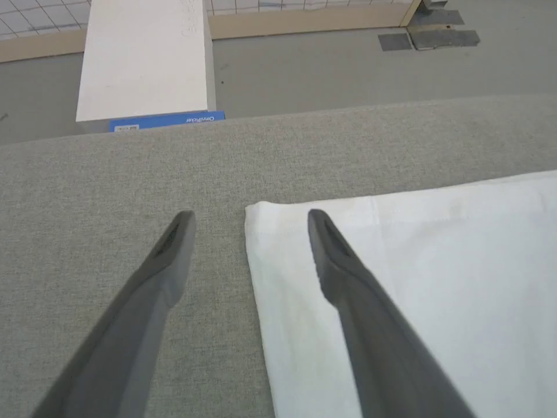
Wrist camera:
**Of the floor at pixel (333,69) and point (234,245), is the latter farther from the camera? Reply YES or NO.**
NO.

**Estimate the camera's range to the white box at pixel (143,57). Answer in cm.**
47.1 centimeters.

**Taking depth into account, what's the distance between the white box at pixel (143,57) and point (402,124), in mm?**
462 millimeters.

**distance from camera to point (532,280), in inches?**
7.4 inches.

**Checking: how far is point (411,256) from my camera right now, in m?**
0.186 meters.

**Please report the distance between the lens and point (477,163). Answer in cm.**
22.1 centimeters.

